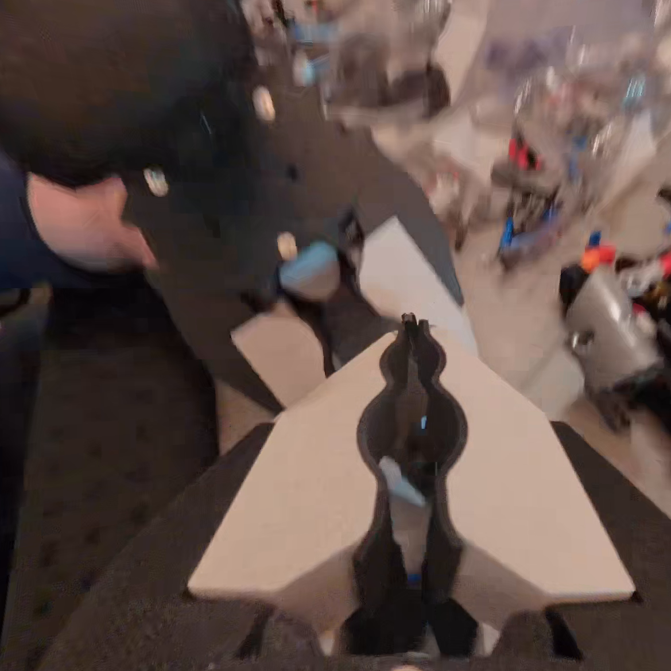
Q: Camera-to-pixel <530, 0> range?
A: 37.2 cm
B: 76.8 cm
A: A
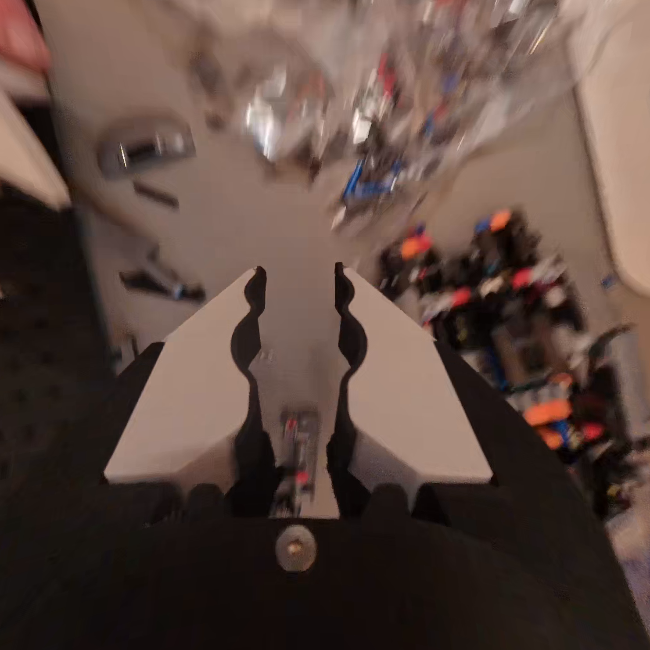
Q: Camera-to-pixel <576, 381> range?
A: 12.7 cm
B: 20.7 cm
A: B
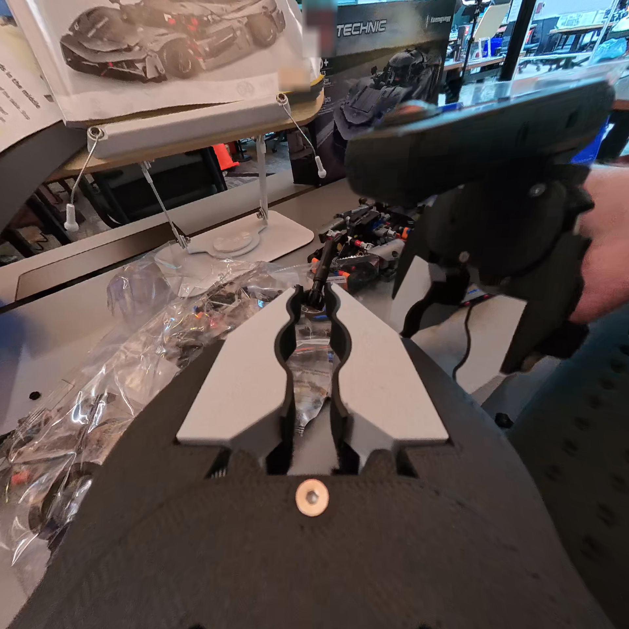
Q: Camera-to-pixel <338, 142> range?
A: 55.7 cm
B: 97.8 cm
A: A
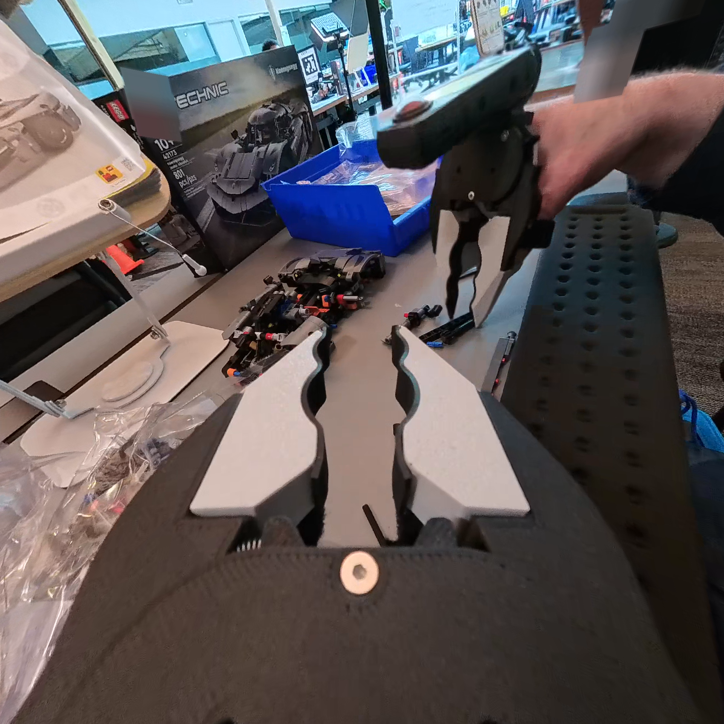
Q: Camera-to-pixel <440, 127> range?
A: 7.6 cm
B: 17.5 cm
C: 11.5 cm
D: 5.0 cm
A: B
